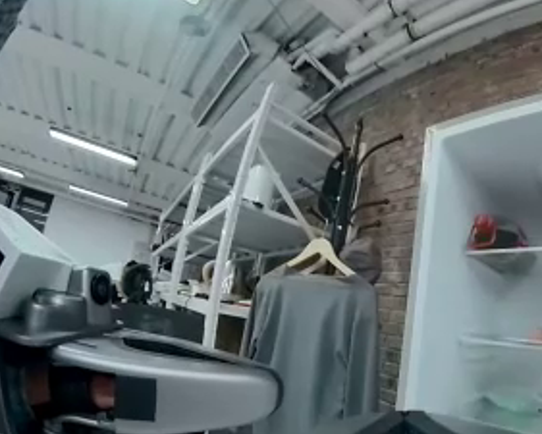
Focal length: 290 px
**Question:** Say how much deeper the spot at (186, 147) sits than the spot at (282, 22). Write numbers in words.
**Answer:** Two hundred thirty centimetres

